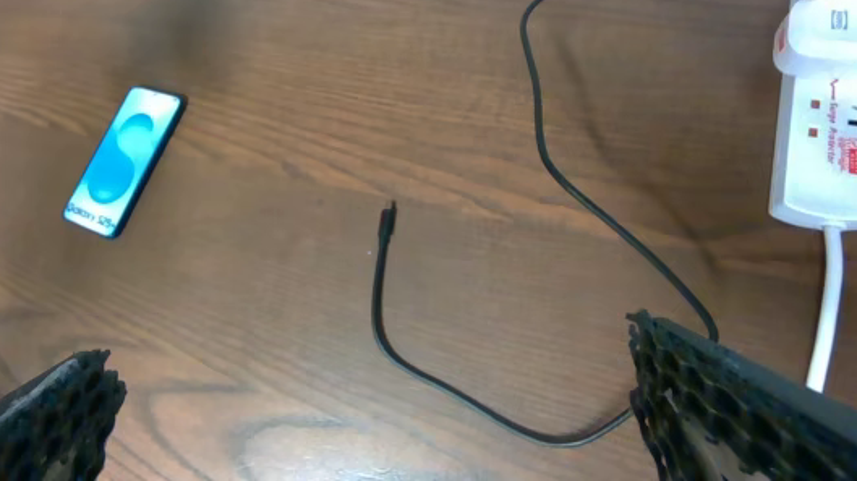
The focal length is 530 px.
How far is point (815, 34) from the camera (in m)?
0.347
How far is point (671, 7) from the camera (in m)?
0.439
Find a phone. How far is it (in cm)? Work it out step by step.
Pixel: (151, 110)
Edges: (88, 229), (160, 91)
Apparent size = √((160 - 88)² + (229 - 91)²) = 156 px
Real size ≈ 15.6 cm
Distance from the camera = focal length · real size / apparent size = 530 · 15.6 / 156 = 53.0 cm
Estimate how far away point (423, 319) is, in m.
0.402
